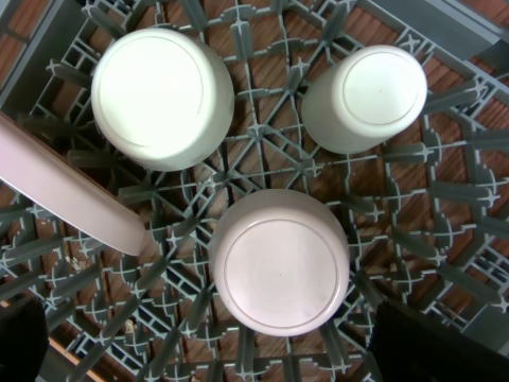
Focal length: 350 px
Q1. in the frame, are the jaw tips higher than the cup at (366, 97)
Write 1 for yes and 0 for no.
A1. 0

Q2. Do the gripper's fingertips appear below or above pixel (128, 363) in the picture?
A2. above

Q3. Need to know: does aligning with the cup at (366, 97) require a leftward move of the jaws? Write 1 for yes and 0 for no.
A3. 0

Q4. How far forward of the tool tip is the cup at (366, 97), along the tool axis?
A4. 14.7 cm

